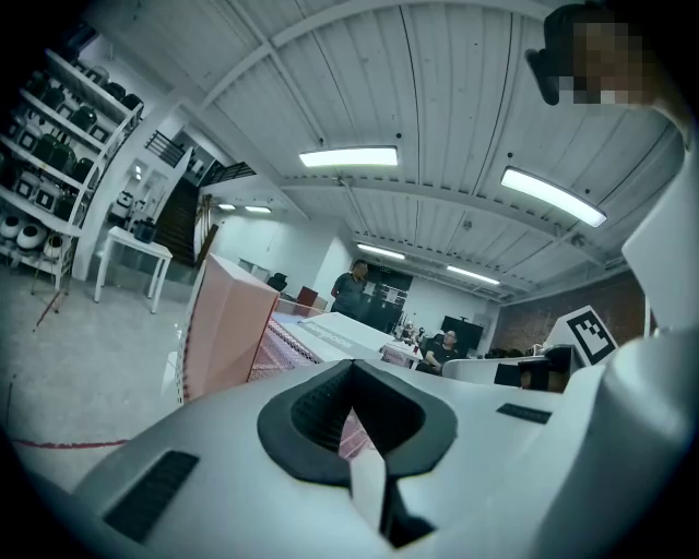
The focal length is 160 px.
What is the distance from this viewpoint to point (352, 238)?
4.357 meters

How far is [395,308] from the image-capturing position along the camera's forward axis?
459.8 centimetres

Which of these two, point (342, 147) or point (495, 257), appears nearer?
point (342, 147)

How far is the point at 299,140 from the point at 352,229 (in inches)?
101.40

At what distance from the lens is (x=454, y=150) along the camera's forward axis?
1279mm

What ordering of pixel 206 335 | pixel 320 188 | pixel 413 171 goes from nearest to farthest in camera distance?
pixel 206 335
pixel 413 171
pixel 320 188

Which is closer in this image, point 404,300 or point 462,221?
point 462,221

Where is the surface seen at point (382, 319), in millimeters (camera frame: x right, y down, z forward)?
(936, 1177, 4646)

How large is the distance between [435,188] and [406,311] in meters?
3.424

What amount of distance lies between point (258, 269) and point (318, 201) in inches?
85.00

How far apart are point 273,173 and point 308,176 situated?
0.740m

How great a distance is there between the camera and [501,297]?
358.0 cm

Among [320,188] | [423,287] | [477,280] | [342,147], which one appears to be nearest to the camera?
[342,147]

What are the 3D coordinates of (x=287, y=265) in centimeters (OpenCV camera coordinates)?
(-149.7, -31.3, 377.7)

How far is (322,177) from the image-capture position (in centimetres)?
256.6

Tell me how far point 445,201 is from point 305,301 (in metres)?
3.067

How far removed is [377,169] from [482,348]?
5102mm

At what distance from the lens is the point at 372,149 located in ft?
4.299

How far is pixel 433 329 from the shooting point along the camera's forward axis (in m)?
4.260

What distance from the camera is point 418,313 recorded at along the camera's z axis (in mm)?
4426

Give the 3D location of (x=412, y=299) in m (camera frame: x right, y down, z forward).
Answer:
(1.771, 0.598, 4.532)

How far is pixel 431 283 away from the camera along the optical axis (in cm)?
448.3

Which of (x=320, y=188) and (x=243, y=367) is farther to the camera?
(x=320, y=188)
